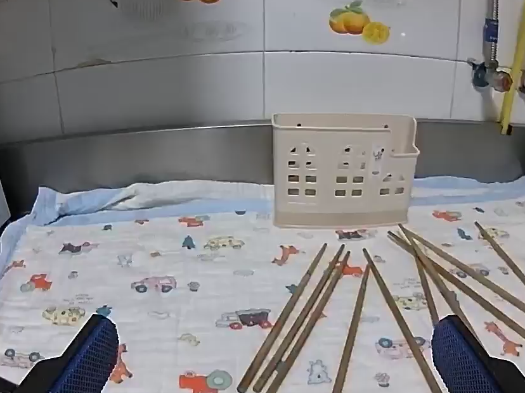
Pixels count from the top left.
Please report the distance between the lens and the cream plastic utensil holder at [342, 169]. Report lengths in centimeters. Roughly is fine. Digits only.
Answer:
49
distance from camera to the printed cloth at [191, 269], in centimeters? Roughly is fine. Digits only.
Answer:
45
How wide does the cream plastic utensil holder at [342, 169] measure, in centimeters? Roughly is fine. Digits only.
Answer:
19
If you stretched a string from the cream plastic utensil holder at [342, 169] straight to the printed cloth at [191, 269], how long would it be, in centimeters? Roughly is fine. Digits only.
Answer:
22
